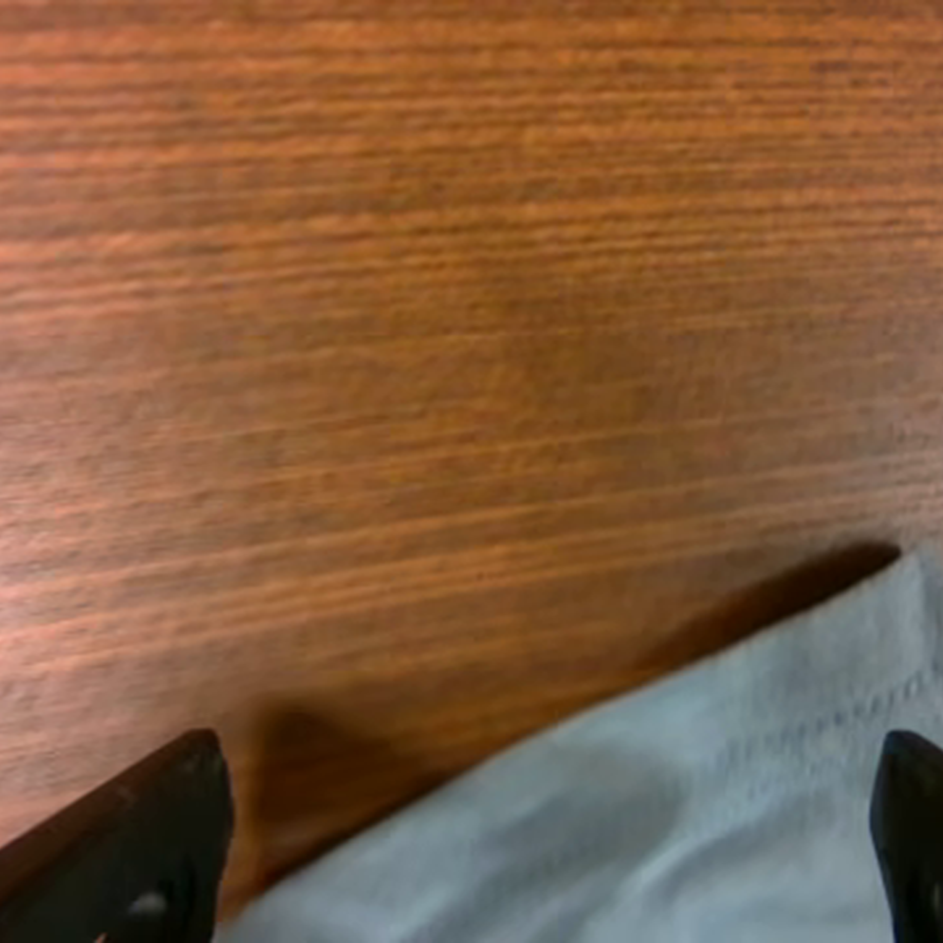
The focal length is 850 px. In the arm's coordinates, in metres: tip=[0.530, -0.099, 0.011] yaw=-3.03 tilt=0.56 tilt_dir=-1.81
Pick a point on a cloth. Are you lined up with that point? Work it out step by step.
Cloth: at (666, 823)
Where the gripper would land: (519, 730)
Gap right in the picture ≈ 0.022 m
Gap up in the picture ≈ -0.013 m
Picture right, in the arm's axes = (cos(yaw), sin(yaw)) = (cos(-3.03), sin(-3.03)) = (-0.994, -0.111)
Picture up, in the arm's axes = (-sin(yaw), cos(yaw)) = (0.111, -0.994)
Move = gap right · picture right + gap up · picture up = 0.022 · (-0.994, -0.111) + (-0.013) · (0.111, -0.994) = (-0.023, 0.010) m
Goal = tip + move = (0.530, -0.099) + (-0.023, 0.010) = (0.507, -0.089) m
Distance to move = √((-0.023)² + 0.010²) = 0.025 m
Lined up (within 0.02 m)? 0.025 ≥ 0.02, so no
